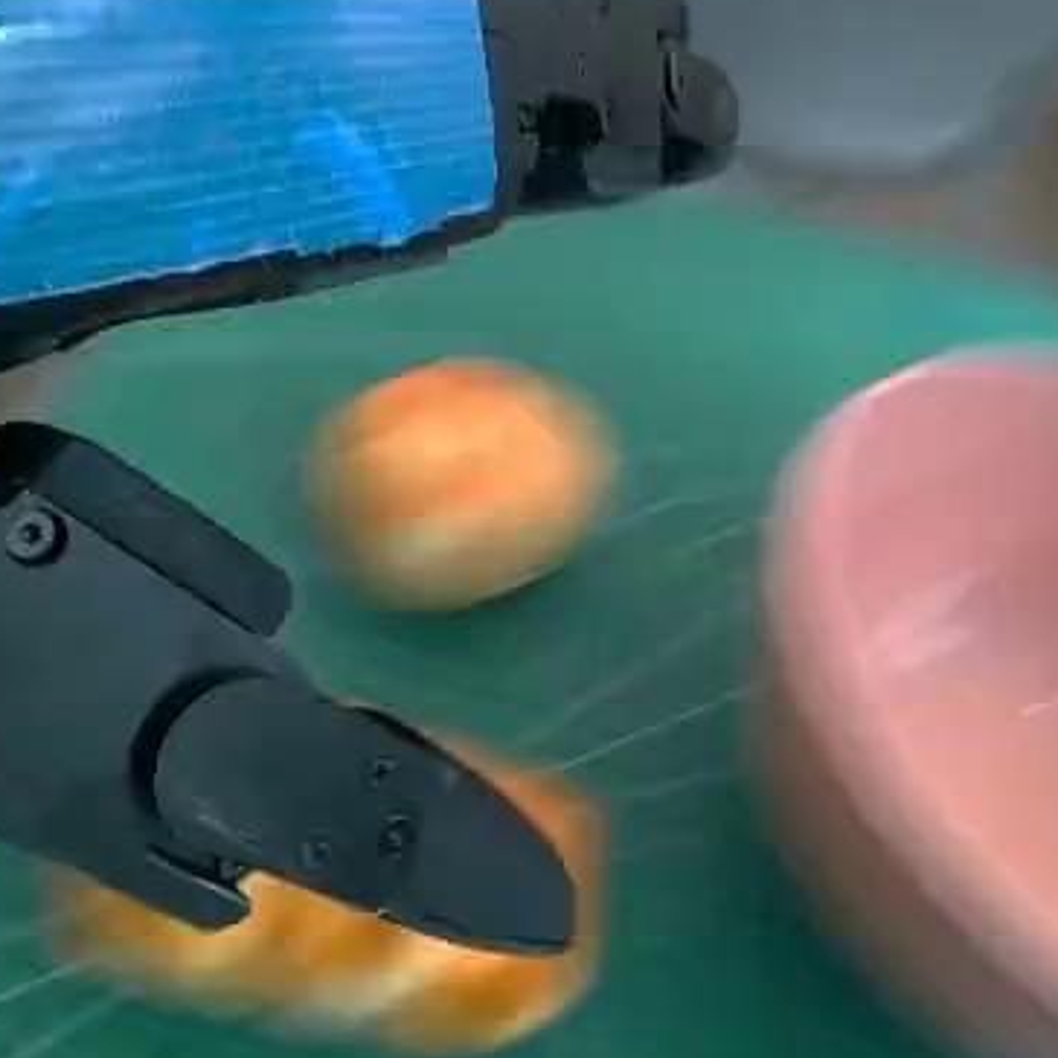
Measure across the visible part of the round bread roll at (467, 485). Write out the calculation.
True size ≈ 6.7 cm
Endpoints: (411, 372), (518, 585)
Apparent size = √((518 - 411)² + (585 - 372)²) = 238 px
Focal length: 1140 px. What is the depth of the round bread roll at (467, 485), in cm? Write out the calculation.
Distance = focal length · true size / apparent size = 1140 · 6.7 / 238 = 32.1 cm
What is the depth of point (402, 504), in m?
0.302
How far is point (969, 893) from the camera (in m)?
0.195
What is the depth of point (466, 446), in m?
0.308
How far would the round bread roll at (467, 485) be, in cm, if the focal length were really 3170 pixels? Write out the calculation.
Distance = focal length · true size / apparent size = 3170 · 6.7 / 238 = 89.2 cm
